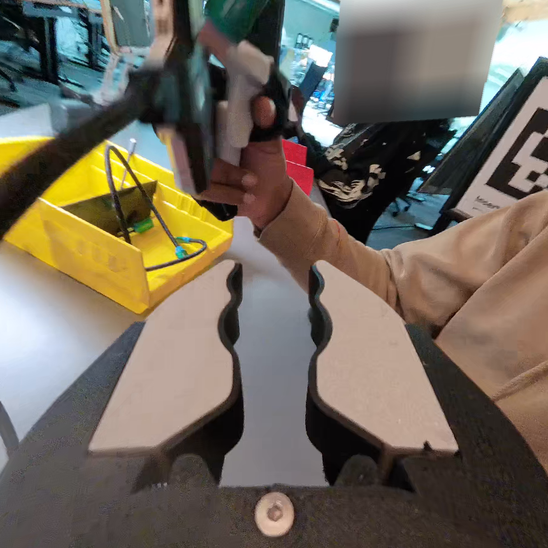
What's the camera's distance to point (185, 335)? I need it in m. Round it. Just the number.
0.09

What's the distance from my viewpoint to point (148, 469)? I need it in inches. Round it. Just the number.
2

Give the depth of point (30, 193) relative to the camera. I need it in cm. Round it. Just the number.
8

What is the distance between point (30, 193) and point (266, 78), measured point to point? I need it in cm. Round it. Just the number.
19

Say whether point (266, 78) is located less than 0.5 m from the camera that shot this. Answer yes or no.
Yes.

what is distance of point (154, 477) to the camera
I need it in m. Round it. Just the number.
0.06

